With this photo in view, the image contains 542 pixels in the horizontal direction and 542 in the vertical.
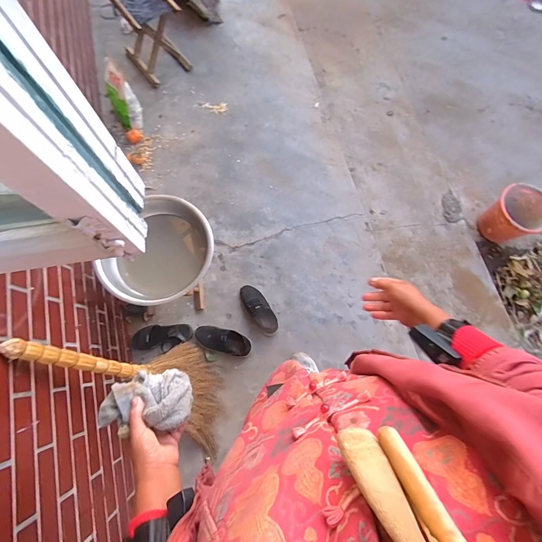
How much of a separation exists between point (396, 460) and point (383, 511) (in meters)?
0.038

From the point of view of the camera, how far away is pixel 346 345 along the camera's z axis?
1389mm

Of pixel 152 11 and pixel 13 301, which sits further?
pixel 152 11

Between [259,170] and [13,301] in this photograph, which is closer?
[13,301]

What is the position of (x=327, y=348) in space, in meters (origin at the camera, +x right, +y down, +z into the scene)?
(0.254, 0.347, 1.388)

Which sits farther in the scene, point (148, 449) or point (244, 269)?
point (244, 269)

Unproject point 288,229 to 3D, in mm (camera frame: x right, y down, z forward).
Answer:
(86, -209, 1568)

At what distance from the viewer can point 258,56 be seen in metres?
1.914

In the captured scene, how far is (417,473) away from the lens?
7.83 inches

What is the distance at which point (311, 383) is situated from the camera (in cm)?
37.4

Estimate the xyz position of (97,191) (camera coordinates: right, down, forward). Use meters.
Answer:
(-0.147, -0.067, 0.262)

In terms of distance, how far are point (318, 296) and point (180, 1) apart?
2.009 meters

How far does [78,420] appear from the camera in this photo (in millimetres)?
866

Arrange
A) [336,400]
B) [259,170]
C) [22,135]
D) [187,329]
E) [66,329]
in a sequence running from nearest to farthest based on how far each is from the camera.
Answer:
1. [22,135]
2. [336,400]
3. [66,329]
4. [187,329]
5. [259,170]

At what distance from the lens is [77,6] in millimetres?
1749

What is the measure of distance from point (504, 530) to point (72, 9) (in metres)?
2.432

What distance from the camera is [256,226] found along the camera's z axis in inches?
60.70

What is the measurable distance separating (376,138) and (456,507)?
208.9 centimetres

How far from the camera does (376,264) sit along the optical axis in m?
1.510

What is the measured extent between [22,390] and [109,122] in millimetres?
1477

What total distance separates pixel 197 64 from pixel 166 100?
13.04 inches

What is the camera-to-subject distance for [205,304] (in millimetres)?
1406

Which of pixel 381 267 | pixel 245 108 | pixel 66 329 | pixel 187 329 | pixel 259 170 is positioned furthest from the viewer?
pixel 245 108
